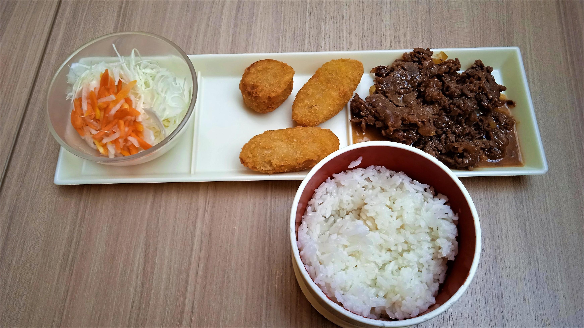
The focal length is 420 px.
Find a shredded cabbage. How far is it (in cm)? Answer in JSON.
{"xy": [144, 91], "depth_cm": 32.9}
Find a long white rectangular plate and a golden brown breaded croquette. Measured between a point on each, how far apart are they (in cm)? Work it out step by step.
Long white rectangular plate: at (243, 124), depth ≈ 33.8 cm
Golden brown breaded croquette: at (288, 148), depth ≈ 30.7 cm
Offset across the image ≈ 4.2 cm
Depth offset = 33.8 − 30.7 = 3.1 cm
Straight-line distance = √(offset across the image² + depth offset²) = √(4.2² + 3.1²) = 5.2 cm
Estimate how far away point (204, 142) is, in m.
0.327
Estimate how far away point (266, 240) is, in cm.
30.6
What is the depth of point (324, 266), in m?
0.234
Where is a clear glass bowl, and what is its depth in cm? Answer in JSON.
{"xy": [107, 50], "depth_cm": 34.3}
